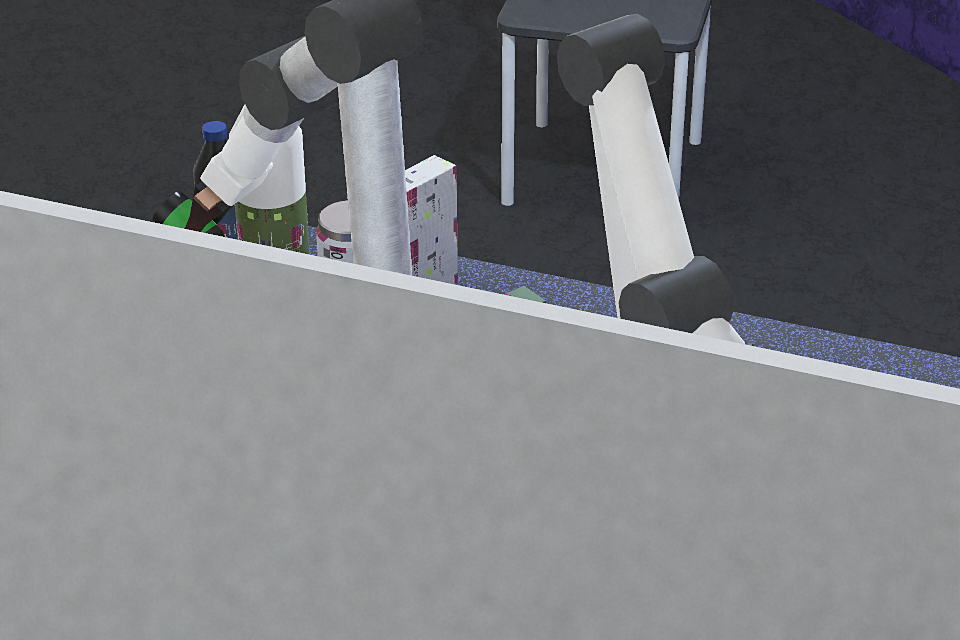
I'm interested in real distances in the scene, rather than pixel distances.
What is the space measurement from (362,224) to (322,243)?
1.021 ft

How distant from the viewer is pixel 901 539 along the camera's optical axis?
1488mm

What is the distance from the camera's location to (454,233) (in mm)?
2411

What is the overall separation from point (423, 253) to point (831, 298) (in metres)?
1.883

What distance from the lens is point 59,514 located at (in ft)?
6.007

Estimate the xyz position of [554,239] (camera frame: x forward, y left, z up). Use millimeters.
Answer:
(4269, -166, 180)

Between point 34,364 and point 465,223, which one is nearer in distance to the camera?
point 34,364

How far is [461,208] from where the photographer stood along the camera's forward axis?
4.380 metres

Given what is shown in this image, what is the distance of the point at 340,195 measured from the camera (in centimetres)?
442.8

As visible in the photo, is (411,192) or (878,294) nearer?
(411,192)

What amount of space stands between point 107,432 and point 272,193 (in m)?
0.617

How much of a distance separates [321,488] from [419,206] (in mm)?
714

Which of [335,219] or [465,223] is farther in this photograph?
[465,223]

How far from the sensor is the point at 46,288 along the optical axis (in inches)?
65.84

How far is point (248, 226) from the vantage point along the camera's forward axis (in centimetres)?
233.3

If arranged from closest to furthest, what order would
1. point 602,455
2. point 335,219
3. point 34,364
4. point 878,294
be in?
1. point 602,455
2. point 34,364
3. point 335,219
4. point 878,294

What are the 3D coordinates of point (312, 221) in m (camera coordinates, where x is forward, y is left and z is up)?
(4.334, 0.380, 0.223)

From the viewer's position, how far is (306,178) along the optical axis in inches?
176.86

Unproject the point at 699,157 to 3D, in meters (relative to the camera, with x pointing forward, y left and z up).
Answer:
(4.570, -0.525, 0.388)

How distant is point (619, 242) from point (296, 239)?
53.7 cm

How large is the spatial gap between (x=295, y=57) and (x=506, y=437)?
0.603 m

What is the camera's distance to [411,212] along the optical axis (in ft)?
7.640

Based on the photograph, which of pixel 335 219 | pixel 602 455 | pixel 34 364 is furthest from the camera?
pixel 335 219
